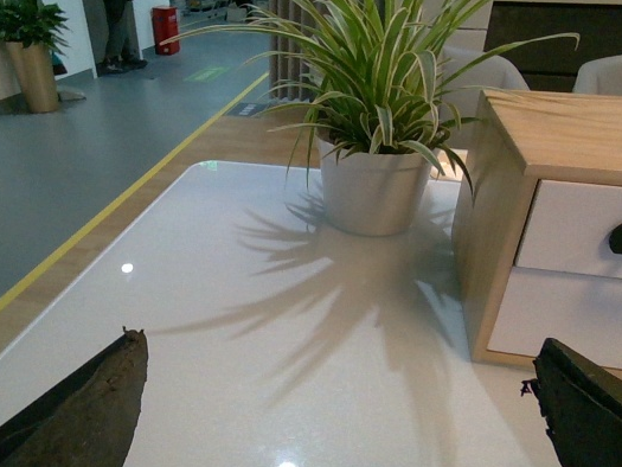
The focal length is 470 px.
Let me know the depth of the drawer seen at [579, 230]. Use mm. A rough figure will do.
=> Around 380 mm.
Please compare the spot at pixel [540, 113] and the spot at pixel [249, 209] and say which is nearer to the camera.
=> Closer: the spot at pixel [540, 113]
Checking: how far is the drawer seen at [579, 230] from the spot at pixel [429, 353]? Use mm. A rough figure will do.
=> Around 190 mm, point to point.
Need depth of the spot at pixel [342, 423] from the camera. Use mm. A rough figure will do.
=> Roughly 410 mm from the viewpoint.
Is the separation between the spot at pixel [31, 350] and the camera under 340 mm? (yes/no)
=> no
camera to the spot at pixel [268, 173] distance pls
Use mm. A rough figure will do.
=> Approximately 893 mm.
